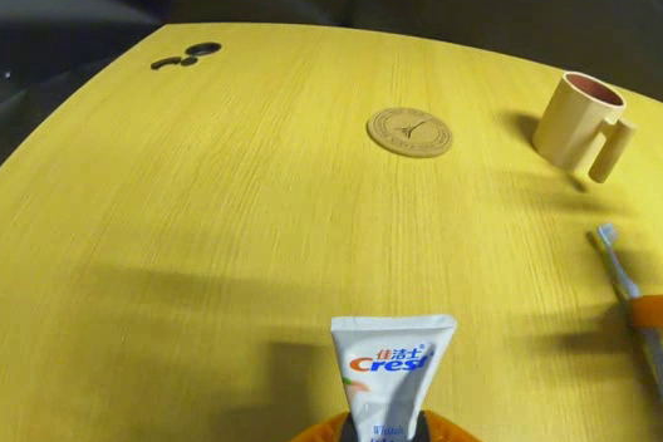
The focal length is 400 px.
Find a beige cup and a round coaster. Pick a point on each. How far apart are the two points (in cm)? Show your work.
Beige cup: pixel (584, 109), depth ≈ 35.1 cm
Round coaster: pixel (411, 131), depth ≈ 41.1 cm
Gap in the image plane ≈ 17.4 cm
Depth gap = 41.1 − 35.1 = 6.0 cm
Total distance = √(gap in the image plane² + depth gap²) = √(17.4² + 6.0²) = 18.4 cm
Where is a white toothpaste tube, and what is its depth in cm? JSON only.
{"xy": [388, 348], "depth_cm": 12.7}
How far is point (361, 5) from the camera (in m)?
0.549
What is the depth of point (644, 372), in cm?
26.0
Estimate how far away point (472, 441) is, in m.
0.113
